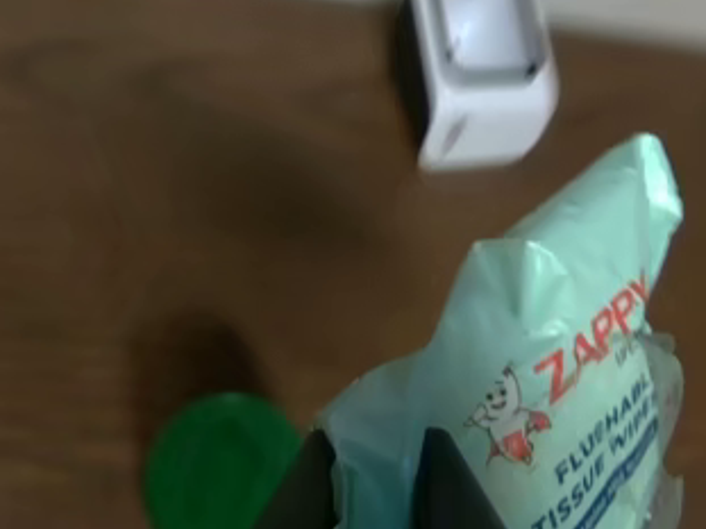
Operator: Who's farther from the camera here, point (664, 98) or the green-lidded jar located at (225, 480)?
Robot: point (664, 98)
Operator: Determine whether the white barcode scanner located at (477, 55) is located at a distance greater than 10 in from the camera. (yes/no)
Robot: yes
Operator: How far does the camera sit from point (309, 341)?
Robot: about 16.8 in
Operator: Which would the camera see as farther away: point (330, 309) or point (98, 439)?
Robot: point (330, 309)
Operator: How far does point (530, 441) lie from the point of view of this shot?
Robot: about 3.8 in
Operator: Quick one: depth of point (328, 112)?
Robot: about 19.9 in
